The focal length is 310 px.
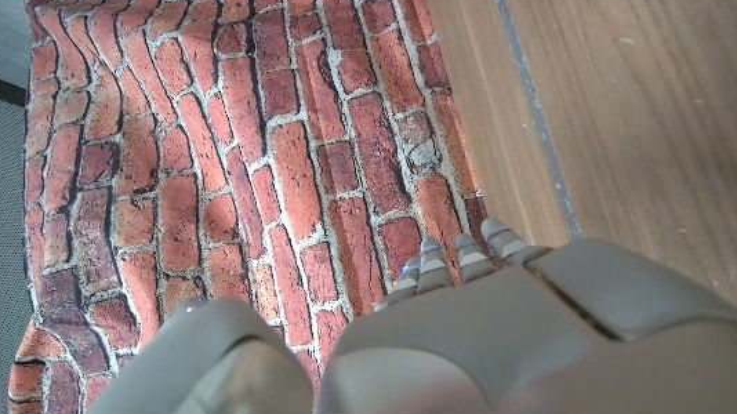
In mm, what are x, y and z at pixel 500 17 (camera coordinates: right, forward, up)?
(115, 265, 151)

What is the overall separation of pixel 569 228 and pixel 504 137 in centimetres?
12.5

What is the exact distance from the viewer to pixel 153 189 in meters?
0.594

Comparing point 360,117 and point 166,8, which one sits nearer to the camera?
point 360,117

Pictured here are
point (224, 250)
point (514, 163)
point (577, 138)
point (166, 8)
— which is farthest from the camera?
point (166, 8)

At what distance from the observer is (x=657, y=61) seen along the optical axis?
125 mm

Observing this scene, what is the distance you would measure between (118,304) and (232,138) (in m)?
0.324

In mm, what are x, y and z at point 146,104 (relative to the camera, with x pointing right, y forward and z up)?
(-462, 669, 197)

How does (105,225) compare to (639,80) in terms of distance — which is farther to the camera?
(105,225)

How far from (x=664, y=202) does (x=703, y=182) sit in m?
0.023

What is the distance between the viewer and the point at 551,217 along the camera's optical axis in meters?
0.261

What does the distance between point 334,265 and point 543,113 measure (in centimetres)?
32.9

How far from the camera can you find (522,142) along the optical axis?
28.3 centimetres

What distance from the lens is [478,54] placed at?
0.345 metres

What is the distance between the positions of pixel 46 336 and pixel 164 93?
0.441m

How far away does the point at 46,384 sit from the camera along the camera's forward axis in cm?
57.0

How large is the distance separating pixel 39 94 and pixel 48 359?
0.522 m

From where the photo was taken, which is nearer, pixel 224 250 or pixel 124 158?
pixel 224 250

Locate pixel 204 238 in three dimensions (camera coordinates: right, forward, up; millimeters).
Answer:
(-294, 568, -52)

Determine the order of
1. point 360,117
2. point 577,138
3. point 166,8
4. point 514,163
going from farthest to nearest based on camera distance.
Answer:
point 166,8
point 360,117
point 514,163
point 577,138

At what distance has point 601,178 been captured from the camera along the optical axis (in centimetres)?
18.1

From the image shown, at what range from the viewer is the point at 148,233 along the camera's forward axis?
553 mm

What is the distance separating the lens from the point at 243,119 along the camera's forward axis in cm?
53.7
